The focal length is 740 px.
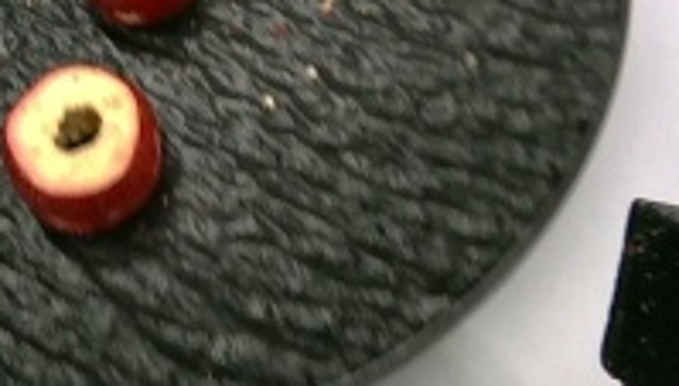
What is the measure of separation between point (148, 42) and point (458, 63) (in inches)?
2.58

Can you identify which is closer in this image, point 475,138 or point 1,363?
point 1,363

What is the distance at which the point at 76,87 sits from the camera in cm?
13.4

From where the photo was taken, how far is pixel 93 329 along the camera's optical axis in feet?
0.437

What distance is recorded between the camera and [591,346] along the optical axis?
158 millimetres

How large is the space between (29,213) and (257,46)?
60 mm

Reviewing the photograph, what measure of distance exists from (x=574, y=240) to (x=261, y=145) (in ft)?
0.219

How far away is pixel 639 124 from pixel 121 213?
0.111 meters

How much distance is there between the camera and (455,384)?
154 millimetres

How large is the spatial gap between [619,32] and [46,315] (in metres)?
0.121

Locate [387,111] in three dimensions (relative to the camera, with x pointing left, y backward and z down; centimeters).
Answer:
(-0.9, -15.4, -1.7)

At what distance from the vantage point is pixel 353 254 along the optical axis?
14.1 centimetres

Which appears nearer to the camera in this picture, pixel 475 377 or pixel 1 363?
pixel 1 363

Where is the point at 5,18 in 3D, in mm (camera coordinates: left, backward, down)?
(76, -157, -40)

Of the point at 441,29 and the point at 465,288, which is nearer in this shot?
the point at 465,288

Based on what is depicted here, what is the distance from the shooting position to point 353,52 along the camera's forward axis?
160 mm

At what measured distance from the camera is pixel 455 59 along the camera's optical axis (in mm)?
156

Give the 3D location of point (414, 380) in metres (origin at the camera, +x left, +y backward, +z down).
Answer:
(-0.014, -0.153, 0.037)

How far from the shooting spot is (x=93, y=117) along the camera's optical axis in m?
0.134

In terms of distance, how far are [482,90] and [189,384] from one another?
80mm

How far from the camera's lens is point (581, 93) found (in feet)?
0.488
